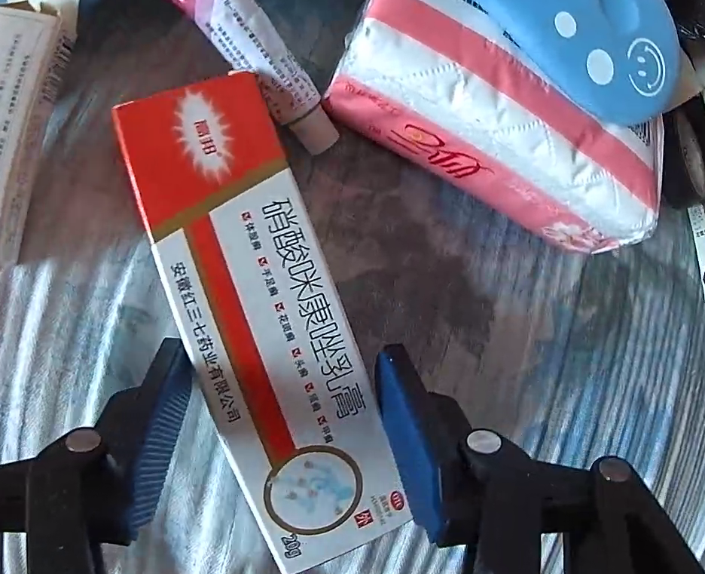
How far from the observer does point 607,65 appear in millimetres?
109

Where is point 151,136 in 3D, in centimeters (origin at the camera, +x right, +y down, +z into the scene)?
(-4.6, -3.4, 9.6)

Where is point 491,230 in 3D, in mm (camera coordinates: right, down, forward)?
(51, -19, 163)

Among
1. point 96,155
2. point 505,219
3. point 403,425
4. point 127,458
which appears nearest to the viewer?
point 127,458

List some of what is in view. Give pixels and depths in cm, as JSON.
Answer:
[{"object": "tissue pack", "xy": [499, 124], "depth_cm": 11.4}]

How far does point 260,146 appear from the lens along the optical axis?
4.19 inches

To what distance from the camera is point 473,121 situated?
0.375ft

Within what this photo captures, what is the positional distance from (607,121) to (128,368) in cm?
15.8

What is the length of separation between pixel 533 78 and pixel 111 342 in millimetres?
139

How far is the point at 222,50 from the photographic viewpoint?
11.1 centimetres

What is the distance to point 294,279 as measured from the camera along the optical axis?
105mm

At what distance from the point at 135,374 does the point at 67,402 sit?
0.073 feet

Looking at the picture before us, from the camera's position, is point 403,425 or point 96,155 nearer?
point 403,425

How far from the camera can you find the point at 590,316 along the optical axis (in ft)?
0.584

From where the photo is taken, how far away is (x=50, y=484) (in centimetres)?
6.0

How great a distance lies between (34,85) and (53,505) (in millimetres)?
99

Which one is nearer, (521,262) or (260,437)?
(260,437)

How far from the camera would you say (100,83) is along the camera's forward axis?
4.69 inches
